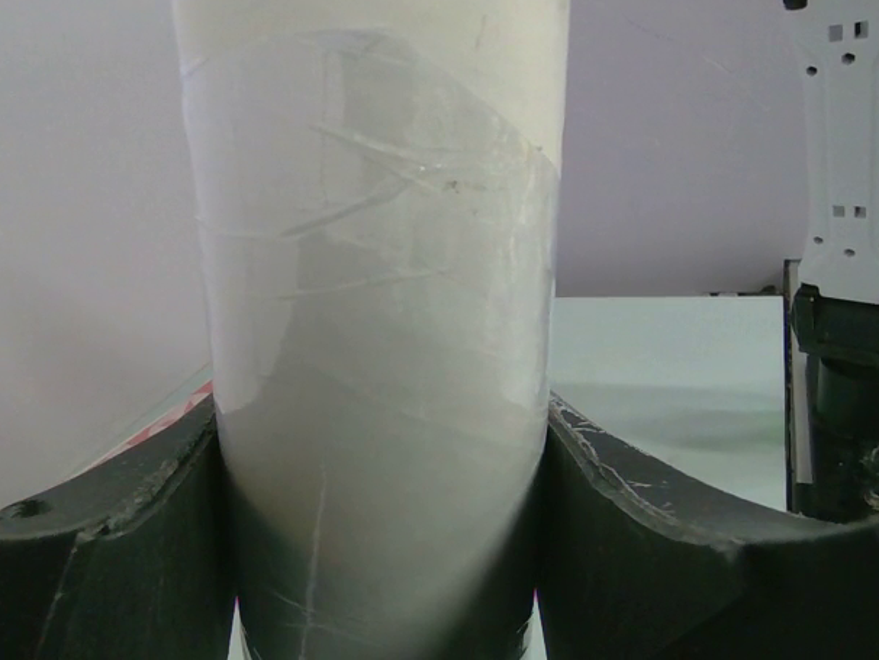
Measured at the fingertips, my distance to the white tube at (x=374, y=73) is 89 millimetres.
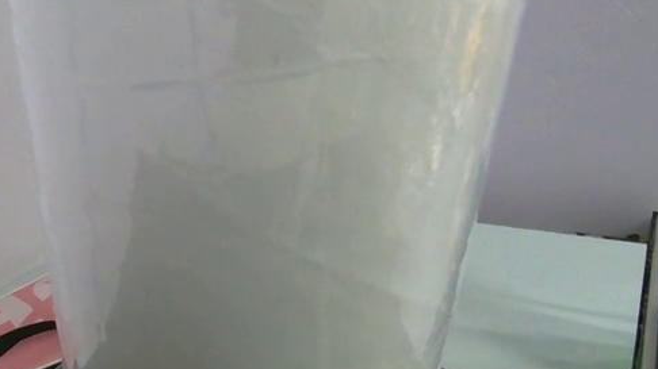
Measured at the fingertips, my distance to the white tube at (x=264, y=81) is 99 millimetres.
